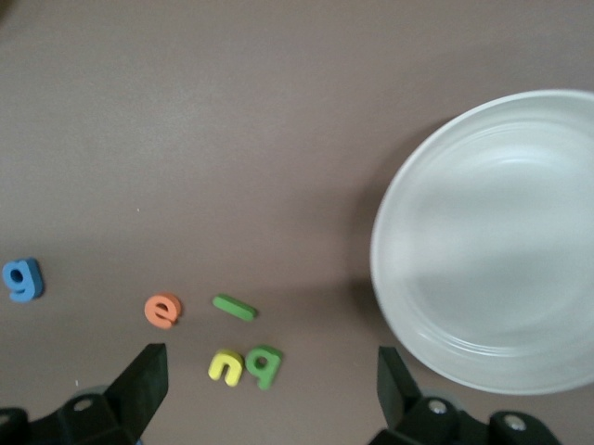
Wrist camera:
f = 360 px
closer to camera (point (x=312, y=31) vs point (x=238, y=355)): Point (x=312, y=31)
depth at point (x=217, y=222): 26.3 centimeters
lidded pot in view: No
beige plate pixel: (x=491, y=241)
